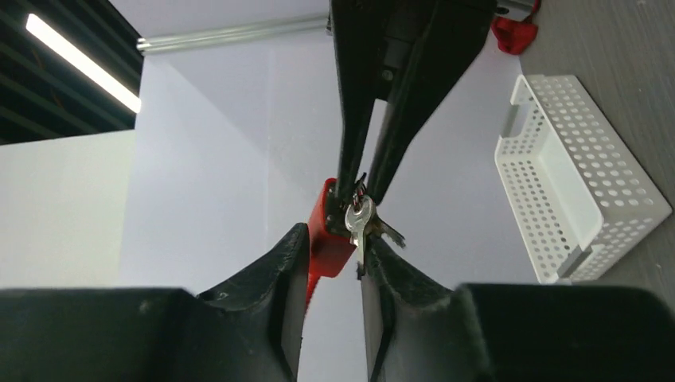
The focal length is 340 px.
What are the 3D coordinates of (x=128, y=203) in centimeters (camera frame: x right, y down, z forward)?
(-49.3, 2.4, 80.7)

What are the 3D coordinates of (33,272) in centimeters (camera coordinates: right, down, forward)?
(-79.2, 20.7, 88.5)

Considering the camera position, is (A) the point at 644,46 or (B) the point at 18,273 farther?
(B) the point at 18,273

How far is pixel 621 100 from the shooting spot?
17.72 inches

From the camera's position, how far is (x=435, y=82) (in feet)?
0.414

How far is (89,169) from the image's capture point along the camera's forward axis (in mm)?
953

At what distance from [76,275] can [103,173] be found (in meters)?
0.275

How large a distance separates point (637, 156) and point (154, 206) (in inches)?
34.88

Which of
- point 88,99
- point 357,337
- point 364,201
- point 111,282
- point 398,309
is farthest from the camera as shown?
point 88,99

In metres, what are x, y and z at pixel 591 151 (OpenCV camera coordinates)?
(0.328, -0.054, 0.440)

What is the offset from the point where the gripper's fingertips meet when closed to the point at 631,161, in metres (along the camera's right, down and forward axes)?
(0.372, -0.058, 0.277)

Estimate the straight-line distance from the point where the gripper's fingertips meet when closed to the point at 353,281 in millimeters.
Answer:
566

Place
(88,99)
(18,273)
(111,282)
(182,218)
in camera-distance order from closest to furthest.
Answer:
(182,218)
(111,282)
(18,273)
(88,99)

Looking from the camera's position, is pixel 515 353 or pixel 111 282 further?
pixel 111 282

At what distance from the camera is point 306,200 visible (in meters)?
0.750

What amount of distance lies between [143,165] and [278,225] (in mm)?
381

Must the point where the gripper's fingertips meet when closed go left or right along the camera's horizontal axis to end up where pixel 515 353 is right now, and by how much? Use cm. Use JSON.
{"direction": "right", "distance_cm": 1.8}

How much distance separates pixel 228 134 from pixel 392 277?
80.1 centimetres

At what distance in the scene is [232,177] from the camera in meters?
0.789

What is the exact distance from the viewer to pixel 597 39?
48.6cm

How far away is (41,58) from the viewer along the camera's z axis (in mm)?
2107

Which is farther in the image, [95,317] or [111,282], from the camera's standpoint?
[111,282]

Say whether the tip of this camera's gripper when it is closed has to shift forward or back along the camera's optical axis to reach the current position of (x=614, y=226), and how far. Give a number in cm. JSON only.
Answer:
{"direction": "forward", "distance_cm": 24.1}

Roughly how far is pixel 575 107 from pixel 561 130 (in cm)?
6.0

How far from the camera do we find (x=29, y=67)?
2048 millimetres

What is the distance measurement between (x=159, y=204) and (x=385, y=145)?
0.786 m

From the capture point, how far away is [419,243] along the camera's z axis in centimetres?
69.4
